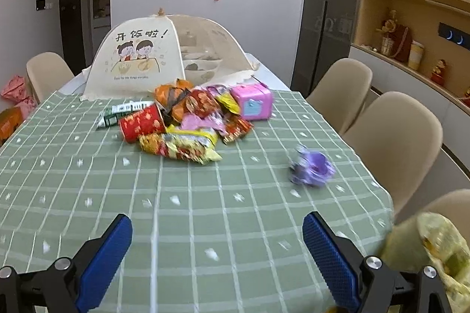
- Measure the width of the red cup from the image.
- 5.1 centimetres
- Which is nearer to us in this shot, the red cup or the pink box?
- the red cup
- Any idea how far the pink box at x=252, y=101 is from the red cup at x=141, y=123?
- 25.2 centimetres
